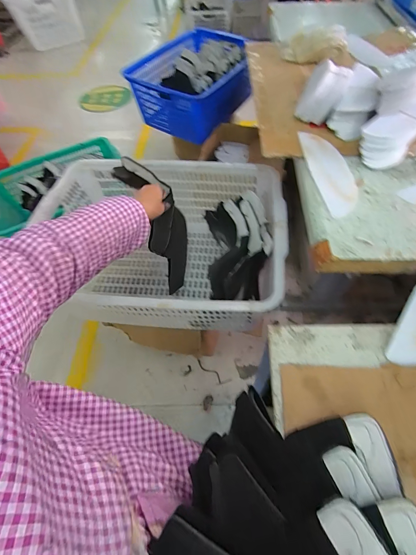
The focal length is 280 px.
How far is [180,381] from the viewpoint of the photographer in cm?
104.7

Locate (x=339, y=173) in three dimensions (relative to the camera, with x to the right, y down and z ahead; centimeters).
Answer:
(23.0, -18.3, 45.3)

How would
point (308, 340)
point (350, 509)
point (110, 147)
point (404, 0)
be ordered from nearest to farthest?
point (350, 509) → point (308, 340) → point (404, 0) → point (110, 147)

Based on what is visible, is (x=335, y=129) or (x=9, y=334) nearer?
(x=9, y=334)

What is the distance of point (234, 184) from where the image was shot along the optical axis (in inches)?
30.20

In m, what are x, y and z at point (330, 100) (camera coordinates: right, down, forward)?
(0.246, -0.355, 0.503)

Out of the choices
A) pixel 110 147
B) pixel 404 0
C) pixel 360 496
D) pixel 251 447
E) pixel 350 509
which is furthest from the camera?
pixel 110 147

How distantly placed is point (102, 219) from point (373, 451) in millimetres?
451

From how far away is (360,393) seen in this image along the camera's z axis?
36.1 cm

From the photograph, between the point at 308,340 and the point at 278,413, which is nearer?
the point at 278,413

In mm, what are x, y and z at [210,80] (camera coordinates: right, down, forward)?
(14, -857, 1120)

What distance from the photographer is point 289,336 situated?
1.357 feet

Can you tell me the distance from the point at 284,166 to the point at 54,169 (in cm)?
105.2

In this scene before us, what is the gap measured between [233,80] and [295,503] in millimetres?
1304

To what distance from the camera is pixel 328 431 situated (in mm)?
319

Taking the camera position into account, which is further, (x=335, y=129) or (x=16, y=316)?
(x=335, y=129)

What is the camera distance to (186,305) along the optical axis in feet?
1.79

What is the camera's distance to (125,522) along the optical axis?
0.26 metres

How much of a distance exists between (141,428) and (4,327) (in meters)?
0.26

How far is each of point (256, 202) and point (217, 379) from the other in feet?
2.06

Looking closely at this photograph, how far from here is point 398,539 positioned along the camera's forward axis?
0.25 m

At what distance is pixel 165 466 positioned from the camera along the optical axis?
0.40 meters

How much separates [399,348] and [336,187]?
258 mm
